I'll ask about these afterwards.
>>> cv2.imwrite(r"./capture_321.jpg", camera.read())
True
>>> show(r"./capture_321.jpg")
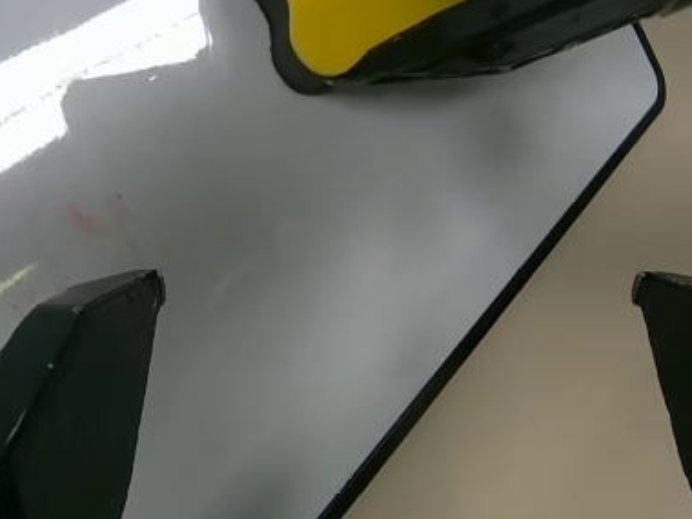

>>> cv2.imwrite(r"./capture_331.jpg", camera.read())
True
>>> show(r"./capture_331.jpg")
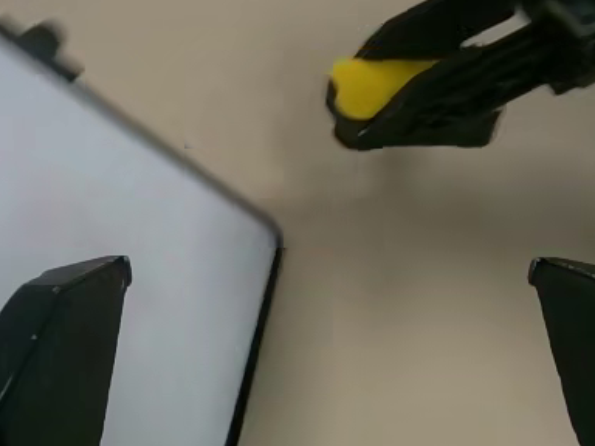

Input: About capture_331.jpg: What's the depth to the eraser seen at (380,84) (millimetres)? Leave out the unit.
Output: 236
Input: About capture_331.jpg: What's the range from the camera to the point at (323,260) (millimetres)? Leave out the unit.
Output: 255
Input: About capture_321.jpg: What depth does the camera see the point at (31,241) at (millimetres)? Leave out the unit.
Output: 124
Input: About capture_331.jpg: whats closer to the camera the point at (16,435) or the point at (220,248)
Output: point at (16,435)
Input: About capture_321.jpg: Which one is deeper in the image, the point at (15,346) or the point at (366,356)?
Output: point at (366,356)
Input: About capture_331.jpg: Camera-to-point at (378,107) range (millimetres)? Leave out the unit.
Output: 228
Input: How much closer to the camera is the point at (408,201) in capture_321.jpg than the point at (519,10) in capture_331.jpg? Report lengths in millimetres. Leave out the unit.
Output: 37
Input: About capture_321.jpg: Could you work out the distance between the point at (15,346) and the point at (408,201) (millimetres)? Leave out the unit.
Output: 117
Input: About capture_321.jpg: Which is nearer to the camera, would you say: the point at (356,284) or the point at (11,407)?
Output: point at (11,407)
